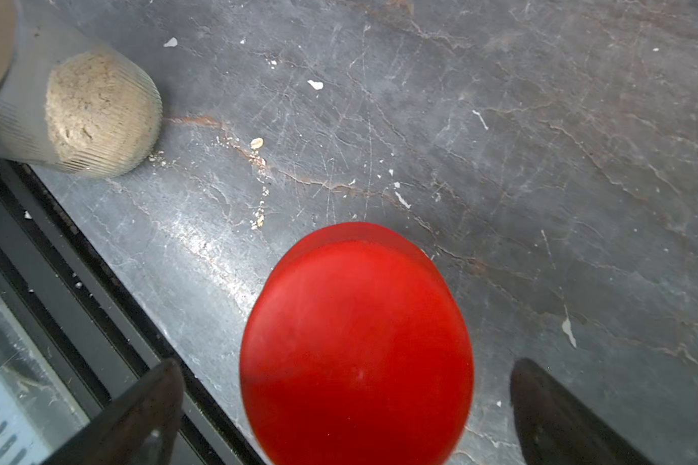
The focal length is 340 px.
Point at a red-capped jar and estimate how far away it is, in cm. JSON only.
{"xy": [356, 328], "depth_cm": 8.3}
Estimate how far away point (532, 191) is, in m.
0.220
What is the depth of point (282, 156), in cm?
23.7
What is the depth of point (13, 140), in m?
0.164
